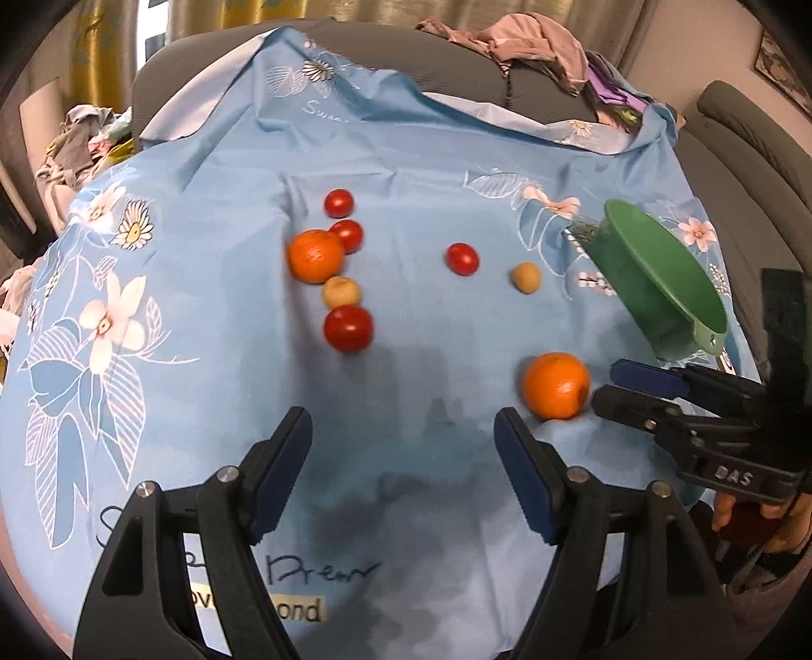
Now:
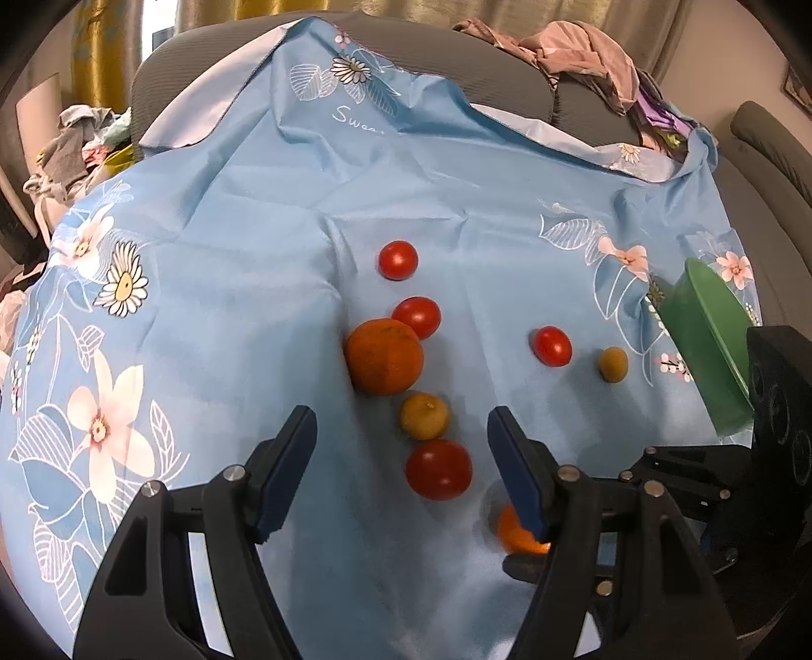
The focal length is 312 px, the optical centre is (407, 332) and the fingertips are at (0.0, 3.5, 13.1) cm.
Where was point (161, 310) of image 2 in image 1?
[161, 246]
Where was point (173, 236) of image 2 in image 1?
[173, 198]
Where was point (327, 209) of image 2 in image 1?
[286, 170]
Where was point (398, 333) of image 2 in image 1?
[322, 235]
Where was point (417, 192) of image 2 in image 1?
[359, 158]
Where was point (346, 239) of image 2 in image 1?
[301, 190]
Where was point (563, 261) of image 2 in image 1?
[488, 206]
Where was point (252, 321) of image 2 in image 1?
[227, 242]
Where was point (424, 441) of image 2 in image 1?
[337, 307]
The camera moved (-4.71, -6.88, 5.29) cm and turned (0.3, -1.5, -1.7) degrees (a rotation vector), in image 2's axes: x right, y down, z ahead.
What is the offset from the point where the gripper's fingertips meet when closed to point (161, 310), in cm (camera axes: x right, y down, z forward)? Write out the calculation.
Match in image 1: (161, 246)
Lens distortion: too large to triangulate
Estimated depth ≈ 15.9 cm
Right of the camera ≈ -16.4 cm
Down from the camera ≈ -1.4 cm
Offset = (right, down, depth) - fingertips = (-16.4, -1.4, 15.9) - (0.0, 3.5, 13.1) = (-16.4, -4.9, 2.8) cm
Would the fingertips close on that exact spot? no
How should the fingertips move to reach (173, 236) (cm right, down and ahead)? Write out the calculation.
Match in image 1: (173, 198)
Lens distortion: too large to triangulate
Estimated depth ≈ 18.7 cm
Right of the camera ≈ -18.6 cm
Down from the camera ≈ -7.5 cm
Offset = (right, down, depth) - fingertips = (-18.6, -7.5, 18.7) - (0.0, 3.5, 13.1) = (-18.6, -11.0, 5.6) cm
Would the fingertips close on that exact spot? no
